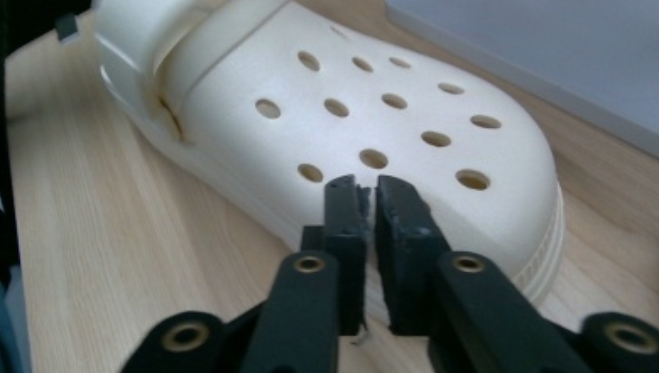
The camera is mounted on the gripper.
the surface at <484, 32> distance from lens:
220 millimeters
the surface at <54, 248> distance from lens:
222 millimeters
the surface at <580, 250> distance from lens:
149 millimeters
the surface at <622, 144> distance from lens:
169 millimeters
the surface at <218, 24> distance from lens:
161 millimeters
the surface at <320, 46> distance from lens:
164 millimeters
